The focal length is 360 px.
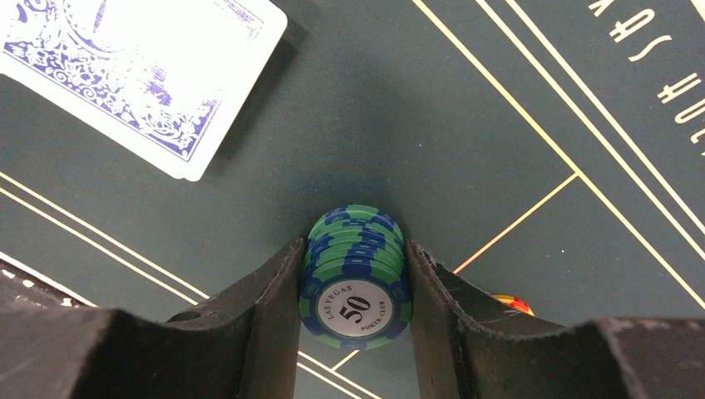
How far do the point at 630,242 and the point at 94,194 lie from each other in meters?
0.223

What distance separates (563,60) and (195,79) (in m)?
0.118

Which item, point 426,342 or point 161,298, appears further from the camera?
point 161,298

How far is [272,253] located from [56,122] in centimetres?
9.4

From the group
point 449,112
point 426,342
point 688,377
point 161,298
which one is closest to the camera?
point 688,377

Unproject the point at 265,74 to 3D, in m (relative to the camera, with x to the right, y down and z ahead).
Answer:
(-0.032, -0.045, 0.123)

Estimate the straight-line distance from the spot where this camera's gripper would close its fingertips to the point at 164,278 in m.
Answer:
0.090

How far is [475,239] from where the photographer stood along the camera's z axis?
0.497 feet

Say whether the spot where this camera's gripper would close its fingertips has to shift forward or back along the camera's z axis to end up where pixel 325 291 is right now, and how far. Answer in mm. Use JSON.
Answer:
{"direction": "back", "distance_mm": 30}

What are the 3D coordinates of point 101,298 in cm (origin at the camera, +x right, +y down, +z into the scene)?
(-12.4, 4.5, 17.1)

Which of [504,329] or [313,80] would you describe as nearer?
[504,329]

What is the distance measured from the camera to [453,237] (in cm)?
15.1

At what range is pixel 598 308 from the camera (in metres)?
0.167

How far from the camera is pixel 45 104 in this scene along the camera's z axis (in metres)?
0.129

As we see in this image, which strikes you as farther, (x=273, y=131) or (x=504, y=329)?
(x=273, y=131)

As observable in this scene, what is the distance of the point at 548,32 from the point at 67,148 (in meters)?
0.178

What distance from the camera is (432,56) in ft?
0.392

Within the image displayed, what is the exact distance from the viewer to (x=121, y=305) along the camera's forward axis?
0.173 metres

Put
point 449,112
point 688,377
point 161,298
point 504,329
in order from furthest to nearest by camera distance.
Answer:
point 161,298
point 449,112
point 504,329
point 688,377

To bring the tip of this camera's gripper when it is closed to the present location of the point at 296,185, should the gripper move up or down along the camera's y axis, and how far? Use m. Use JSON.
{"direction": "up", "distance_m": 0.033}

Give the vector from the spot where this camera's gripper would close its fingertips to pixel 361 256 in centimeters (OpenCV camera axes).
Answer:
(0.3, -0.9, -3.1)

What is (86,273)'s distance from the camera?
0.164 metres

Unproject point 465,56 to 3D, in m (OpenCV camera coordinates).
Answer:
(0.035, -0.049, 0.119)

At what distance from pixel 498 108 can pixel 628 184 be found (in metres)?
0.062

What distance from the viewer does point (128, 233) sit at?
0.154m

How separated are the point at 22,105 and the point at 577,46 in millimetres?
195

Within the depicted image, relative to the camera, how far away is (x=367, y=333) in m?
0.126
